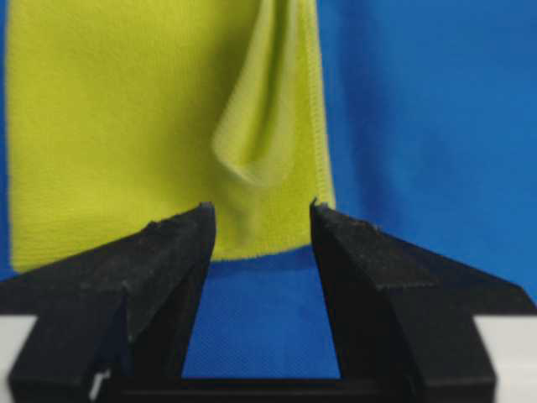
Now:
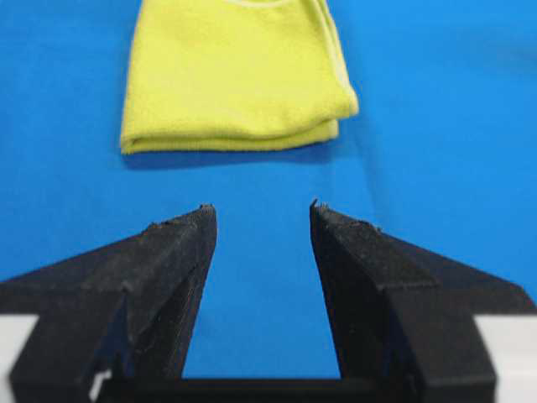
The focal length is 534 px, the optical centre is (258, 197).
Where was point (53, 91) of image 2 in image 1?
out of view
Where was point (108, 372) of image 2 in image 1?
on the gripper
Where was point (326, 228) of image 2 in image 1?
on the gripper
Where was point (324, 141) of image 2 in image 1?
hidden
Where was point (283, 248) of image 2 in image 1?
out of view
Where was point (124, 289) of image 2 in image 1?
on the gripper
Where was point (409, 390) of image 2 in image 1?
on the gripper
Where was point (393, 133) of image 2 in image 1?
[436, 211]
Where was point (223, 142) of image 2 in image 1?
hidden
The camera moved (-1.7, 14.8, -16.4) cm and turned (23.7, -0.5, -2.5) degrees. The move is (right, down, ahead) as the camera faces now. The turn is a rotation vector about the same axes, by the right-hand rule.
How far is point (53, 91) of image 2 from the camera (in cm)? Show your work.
In image 1: out of view, so can't triangulate
Depth by eye: about 38.9 cm
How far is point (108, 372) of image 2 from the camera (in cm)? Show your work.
In image 1: it moves with the camera, so can't triangulate
Depth by eye: about 8.4 cm
